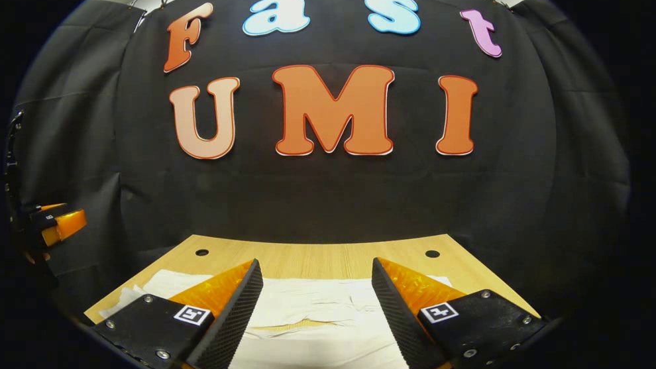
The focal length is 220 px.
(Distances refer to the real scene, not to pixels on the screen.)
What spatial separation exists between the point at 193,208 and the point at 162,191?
15.0 centimetres

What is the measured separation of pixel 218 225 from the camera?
736 mm

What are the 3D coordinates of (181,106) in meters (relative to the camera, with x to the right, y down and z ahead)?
(-0.488, -0.290, 0.538)

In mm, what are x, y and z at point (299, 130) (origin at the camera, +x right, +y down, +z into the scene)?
(-86, -186, 618)

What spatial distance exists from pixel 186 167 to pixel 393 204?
2.476 ft

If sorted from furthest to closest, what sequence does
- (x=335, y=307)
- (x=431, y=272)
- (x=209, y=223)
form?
(x=209, y=223) → (x=431, y=272) → (x=335, y=307)

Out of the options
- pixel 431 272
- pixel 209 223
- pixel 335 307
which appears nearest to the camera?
pixel 335 307

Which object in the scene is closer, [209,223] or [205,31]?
[205,31]

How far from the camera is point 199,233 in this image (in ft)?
2.447

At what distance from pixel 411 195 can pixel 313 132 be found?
42.9cm

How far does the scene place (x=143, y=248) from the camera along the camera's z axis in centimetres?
61.1

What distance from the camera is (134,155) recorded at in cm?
51.7

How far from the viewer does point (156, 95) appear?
487mm

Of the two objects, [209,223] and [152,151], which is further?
[209,223]

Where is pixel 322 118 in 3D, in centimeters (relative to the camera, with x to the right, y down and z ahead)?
(-1.5, -22.4, 60.4)

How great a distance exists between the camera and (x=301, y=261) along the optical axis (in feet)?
2.172

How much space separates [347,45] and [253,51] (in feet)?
0.980

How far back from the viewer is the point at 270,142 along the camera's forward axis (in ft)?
2.088

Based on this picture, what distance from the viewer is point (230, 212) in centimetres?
71.9

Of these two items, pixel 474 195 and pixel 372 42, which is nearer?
pixel 372 42

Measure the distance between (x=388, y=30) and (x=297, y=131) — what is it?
50.0 centimetres

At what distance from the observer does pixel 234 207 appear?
0.712 meters

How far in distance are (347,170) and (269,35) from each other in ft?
1.875
